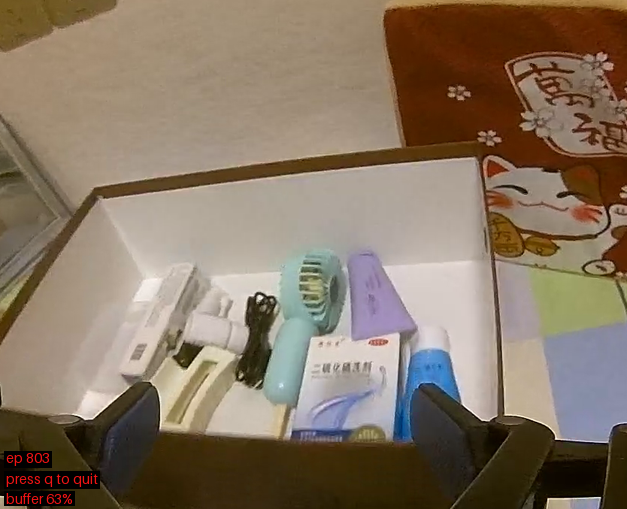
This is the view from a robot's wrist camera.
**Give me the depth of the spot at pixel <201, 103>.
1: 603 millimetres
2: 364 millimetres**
1

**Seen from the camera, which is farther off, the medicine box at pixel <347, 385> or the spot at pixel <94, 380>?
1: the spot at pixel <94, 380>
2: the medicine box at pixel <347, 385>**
1

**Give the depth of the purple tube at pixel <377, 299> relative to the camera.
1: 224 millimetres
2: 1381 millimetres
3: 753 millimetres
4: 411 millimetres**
4

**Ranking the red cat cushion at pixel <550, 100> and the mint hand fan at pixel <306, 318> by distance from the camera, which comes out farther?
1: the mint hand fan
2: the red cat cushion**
1

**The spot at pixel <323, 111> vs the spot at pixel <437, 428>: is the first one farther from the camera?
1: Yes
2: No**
1

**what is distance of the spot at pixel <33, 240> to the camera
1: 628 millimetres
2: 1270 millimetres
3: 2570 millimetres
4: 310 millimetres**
1

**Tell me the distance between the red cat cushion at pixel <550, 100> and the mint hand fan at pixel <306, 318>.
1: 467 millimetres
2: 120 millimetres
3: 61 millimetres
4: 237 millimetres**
4

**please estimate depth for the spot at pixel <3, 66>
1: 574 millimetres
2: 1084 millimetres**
1

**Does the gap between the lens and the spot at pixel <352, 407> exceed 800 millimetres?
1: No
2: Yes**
1

